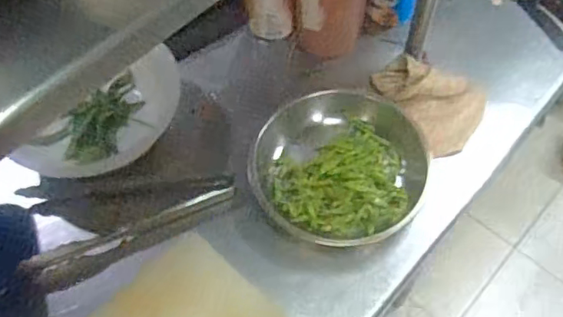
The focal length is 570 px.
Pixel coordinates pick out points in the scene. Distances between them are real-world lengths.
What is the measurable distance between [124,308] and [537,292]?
1.10 m

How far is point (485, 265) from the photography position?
4.546 feet

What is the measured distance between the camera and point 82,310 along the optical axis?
2.130 ft

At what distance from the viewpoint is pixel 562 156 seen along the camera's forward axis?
1533mm

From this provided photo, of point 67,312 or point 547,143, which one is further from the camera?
point 547,143

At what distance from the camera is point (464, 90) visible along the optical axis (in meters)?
0.72

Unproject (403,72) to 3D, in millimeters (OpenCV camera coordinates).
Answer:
(154, -108, 715)

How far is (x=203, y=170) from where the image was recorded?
0.72 m

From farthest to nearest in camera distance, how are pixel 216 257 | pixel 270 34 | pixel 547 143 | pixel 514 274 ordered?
pixel 547 143, pixel 514 274, pixel 270 34, pixel 216 257

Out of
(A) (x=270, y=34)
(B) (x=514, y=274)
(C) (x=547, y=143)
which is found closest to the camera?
(A) (x=270, y=34)

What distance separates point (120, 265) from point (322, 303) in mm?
233

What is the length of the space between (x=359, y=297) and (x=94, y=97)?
40.4cm

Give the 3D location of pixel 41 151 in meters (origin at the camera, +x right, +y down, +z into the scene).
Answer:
(-0.286, -0.008, 0.695)

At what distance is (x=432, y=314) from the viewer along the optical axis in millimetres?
1368

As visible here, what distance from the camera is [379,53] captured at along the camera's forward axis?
32.27 inches

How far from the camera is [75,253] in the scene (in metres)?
0.65

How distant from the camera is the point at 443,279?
138.0 cm

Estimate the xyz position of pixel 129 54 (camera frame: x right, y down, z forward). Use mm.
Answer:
(-81, -56, 307)

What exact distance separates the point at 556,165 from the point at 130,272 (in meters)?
1.28

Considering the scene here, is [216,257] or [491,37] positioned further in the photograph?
[491,37]

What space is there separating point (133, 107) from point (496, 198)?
1.15m

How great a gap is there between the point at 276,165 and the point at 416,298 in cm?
80.9

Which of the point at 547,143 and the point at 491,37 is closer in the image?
the point at 491,37
